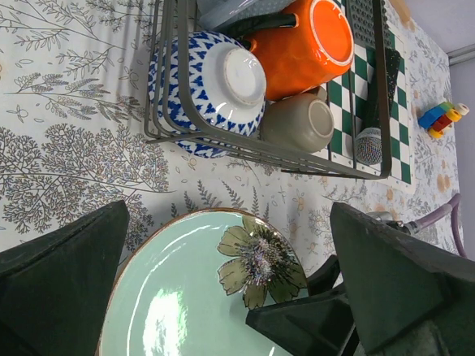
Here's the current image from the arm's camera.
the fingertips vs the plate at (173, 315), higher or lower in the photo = Higher
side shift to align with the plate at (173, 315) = Left by 4.7cm
